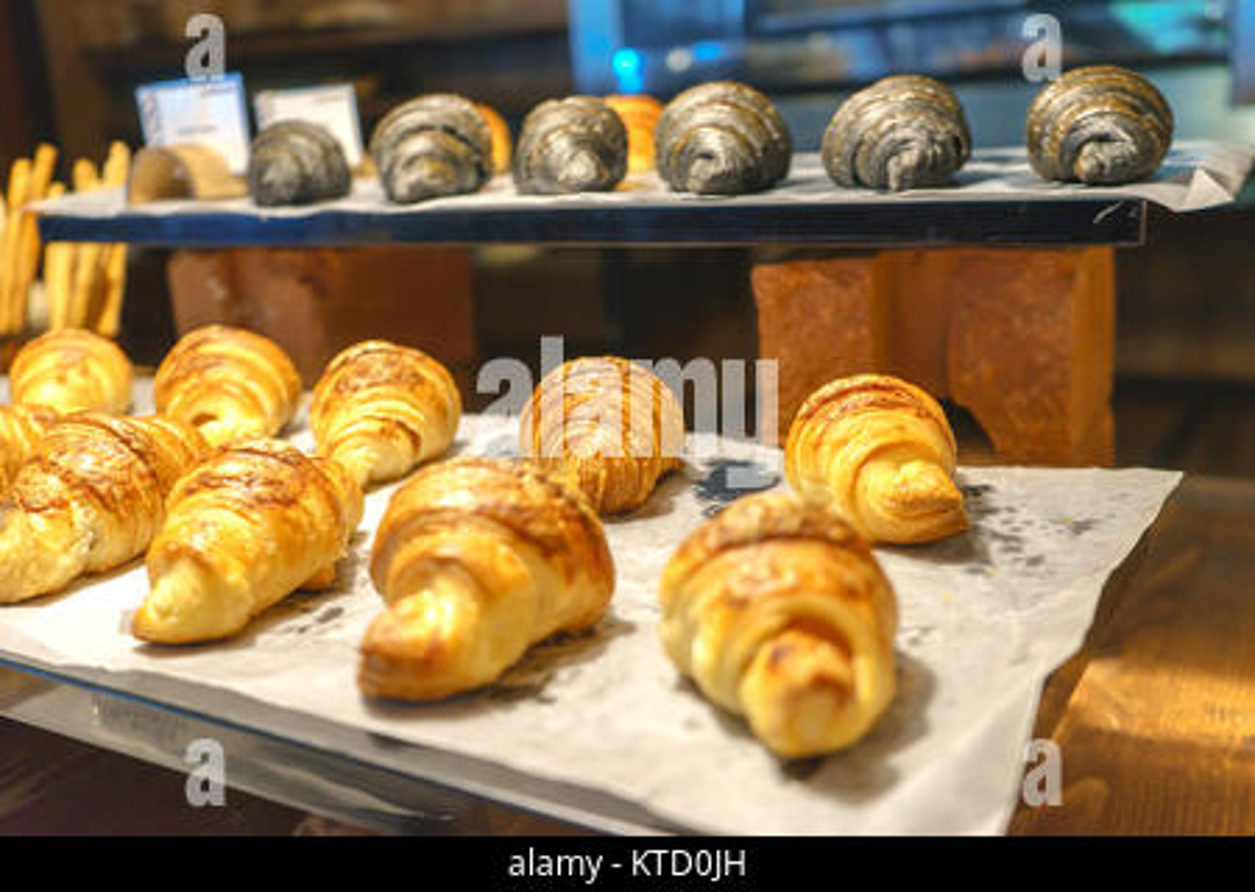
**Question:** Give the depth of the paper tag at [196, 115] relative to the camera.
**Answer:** 121.5 centimetres

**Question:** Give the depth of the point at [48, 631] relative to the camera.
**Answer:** 85.4 centimetres

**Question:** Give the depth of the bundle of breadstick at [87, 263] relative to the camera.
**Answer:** 126.9 centimetres

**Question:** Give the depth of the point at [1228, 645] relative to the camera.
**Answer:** 88.3 centimetres

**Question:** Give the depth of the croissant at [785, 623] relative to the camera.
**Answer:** 73.4 centimetres

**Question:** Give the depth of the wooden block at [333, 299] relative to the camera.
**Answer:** 119.7 centimetres

